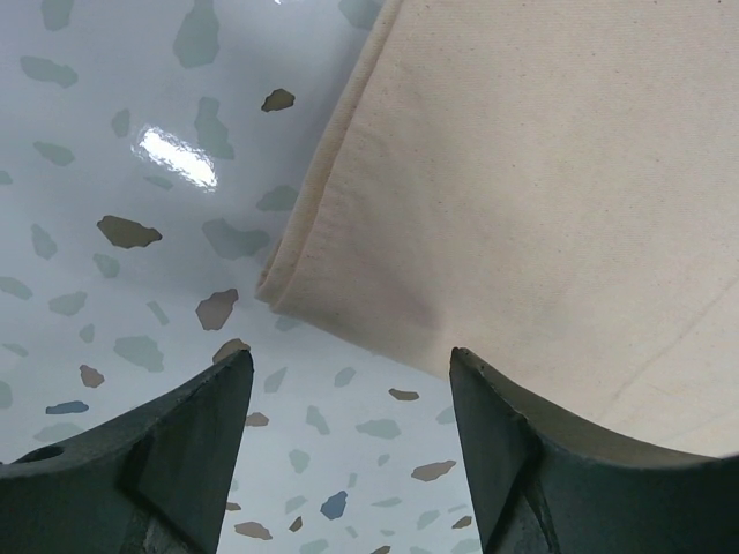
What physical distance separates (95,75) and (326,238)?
0.083m

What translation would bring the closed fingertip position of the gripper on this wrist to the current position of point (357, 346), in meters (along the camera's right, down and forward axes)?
(0.000, 0.002, 0.034)

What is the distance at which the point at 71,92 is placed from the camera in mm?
129

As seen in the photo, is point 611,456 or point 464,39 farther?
point 464,39

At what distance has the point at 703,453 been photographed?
23.7 cm

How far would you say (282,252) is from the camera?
0.522 ft

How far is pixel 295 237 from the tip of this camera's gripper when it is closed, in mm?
45

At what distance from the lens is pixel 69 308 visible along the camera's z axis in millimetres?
160

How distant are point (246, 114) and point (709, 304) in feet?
0.659

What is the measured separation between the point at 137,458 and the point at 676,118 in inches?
7.25

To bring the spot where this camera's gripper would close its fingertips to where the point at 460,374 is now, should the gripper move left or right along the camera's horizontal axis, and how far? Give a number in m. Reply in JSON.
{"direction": "right", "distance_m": 0.033}

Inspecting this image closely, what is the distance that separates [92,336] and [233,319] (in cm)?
5.2

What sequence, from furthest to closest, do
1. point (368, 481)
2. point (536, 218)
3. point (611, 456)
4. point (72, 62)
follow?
point (368, 481), point (536, 218), point (72, 62), point (611, 456)

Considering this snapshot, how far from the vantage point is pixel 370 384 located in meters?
0.192

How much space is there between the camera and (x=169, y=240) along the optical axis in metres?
0.153

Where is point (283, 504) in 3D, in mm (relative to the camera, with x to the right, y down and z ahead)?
(-46, 111, 221)

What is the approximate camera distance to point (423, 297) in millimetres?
175

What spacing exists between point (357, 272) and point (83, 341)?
0.346ft

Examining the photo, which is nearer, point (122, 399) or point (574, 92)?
point (574, 92)

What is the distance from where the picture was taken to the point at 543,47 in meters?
0.138

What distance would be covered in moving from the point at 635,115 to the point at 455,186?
0.214 ft

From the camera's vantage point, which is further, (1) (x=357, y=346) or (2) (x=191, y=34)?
(1) (x=357, y=346)

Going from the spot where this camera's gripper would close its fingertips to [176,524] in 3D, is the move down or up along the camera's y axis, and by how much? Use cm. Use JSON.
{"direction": "down", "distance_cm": 2.4}

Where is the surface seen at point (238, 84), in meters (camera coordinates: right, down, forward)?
(-0.041, -0.058, 0.133)

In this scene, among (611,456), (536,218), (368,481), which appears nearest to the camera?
(611,456)

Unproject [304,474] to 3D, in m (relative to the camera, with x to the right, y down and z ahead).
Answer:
(-0.035, 0.092, 0.213)

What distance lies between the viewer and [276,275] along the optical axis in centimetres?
16.2
